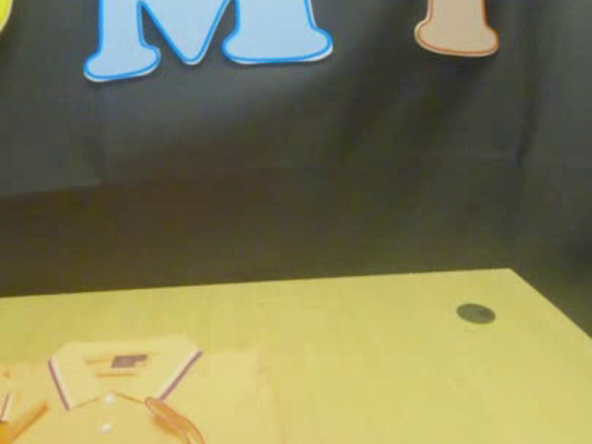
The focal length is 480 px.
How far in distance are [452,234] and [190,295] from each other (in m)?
0.41

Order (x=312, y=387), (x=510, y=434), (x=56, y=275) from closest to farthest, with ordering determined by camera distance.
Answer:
1. (x=510, y=434)
2. (x=312, y=387)
3. (x=56, y=275)

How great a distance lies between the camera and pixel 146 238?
25.80 inches

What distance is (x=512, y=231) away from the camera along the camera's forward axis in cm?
72.3

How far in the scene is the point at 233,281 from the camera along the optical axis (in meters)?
0.69

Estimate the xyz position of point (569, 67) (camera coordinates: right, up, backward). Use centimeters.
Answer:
(44.6, 31.1, -64.2)

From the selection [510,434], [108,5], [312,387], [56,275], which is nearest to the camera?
[510,434]

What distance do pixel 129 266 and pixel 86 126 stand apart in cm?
24.4

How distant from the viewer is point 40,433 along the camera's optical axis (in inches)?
13.67

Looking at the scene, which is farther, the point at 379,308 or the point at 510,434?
the point at 379,308

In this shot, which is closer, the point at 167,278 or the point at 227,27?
the point at 227,27

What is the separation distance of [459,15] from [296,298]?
0.54m

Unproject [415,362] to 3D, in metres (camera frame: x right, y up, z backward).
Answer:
(0.133, -0.169, -0.477)

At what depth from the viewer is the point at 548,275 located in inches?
28.34

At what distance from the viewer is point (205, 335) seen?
53.5 cm

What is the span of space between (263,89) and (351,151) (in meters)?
0.16

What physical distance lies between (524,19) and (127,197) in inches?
27.13

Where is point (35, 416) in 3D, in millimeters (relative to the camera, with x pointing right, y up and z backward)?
(-254, -206, -368)

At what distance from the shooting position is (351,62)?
0.63 meters

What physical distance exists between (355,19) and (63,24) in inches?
16.16

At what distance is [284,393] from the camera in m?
0.43

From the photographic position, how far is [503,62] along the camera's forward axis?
64.5 centimetres

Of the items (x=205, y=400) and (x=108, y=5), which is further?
(x=108, y=5)
